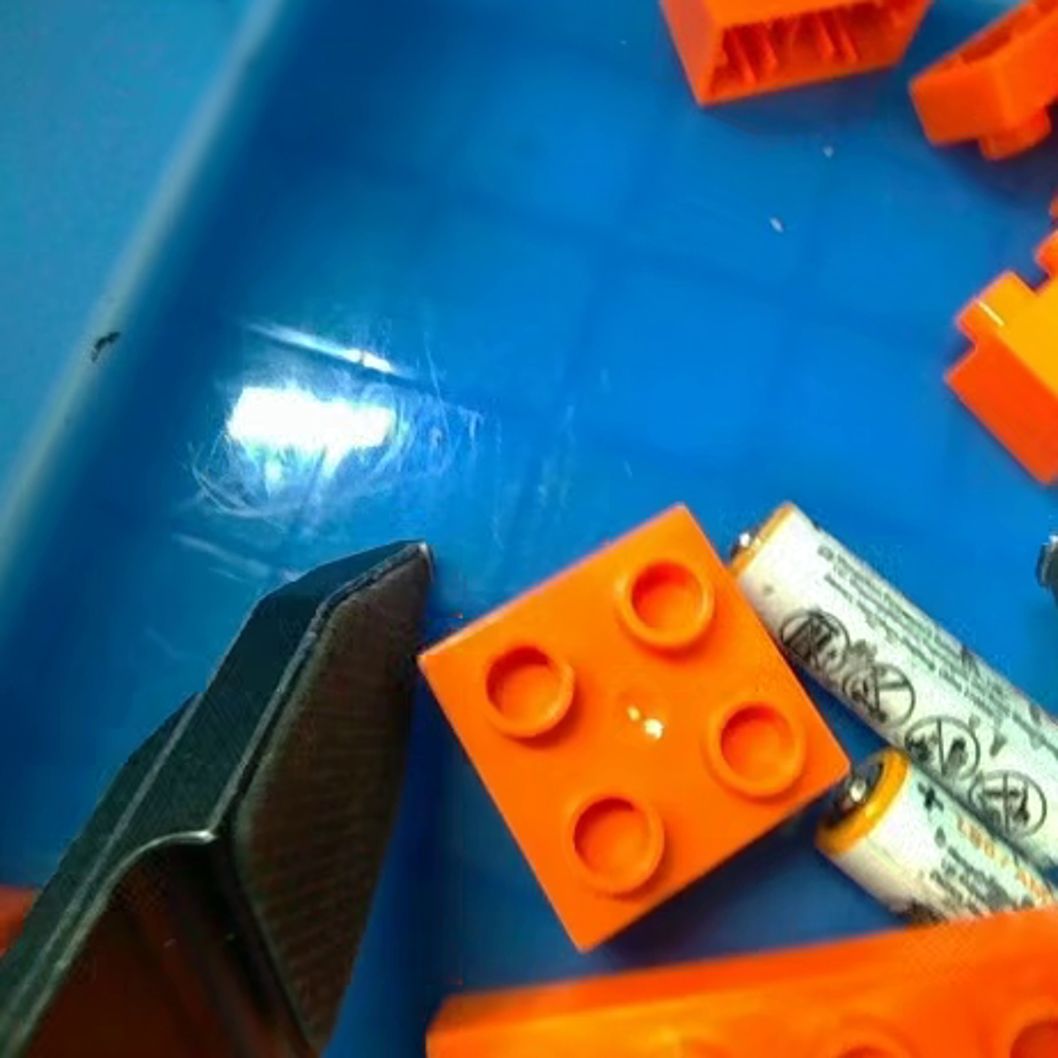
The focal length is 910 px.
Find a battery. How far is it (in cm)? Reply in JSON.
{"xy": [841, 621], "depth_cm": 9.7}
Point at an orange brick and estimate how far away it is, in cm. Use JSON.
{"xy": [637, 727], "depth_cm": 8.4}
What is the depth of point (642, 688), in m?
0.085
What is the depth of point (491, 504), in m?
0.107
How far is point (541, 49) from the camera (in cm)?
12.3
